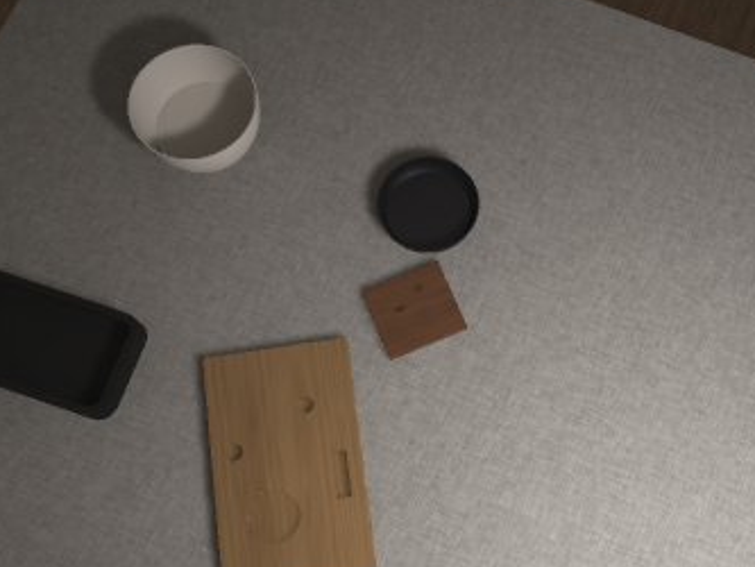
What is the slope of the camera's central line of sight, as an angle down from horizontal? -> Approximately 70°
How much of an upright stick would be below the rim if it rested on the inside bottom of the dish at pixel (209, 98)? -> Approximately 44 mm
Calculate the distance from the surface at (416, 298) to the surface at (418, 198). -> Approximately 101 mm
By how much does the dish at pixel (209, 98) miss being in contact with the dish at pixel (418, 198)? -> Approximately 128 mm
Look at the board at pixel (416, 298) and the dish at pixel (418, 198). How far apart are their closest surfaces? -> Approximately 7 mm
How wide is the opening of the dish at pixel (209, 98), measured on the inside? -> Approximately 116 mm
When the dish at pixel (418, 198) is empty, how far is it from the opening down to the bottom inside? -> Approximately 17 mm
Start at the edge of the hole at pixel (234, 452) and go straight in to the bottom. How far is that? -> Approximately 6 mm
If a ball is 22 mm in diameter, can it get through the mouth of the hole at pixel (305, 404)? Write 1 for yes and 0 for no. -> 0
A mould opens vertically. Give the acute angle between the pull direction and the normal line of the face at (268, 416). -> Approximately 0°
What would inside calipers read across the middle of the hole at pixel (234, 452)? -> Approximately 15 mm
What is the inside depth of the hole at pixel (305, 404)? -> Approximately 6 mm
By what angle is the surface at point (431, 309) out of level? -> Approximately 0°
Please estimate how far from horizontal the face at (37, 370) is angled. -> Approximately 0°
